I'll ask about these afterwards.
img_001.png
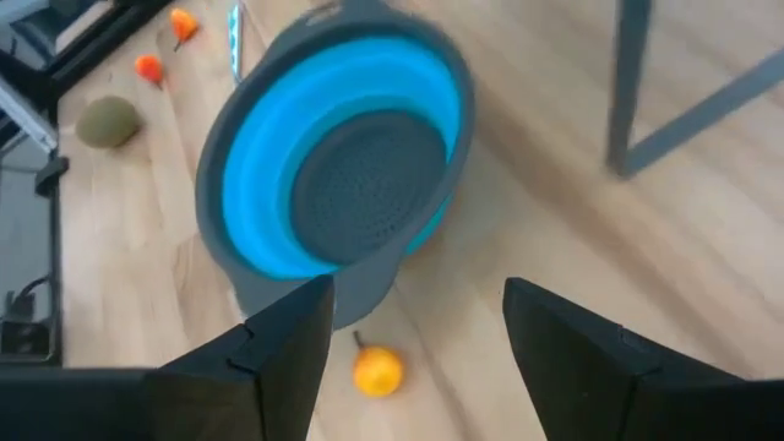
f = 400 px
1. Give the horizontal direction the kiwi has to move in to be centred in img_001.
right
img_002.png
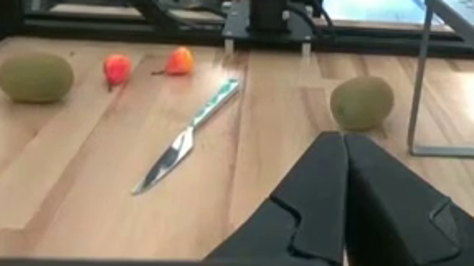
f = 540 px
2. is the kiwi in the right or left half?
right
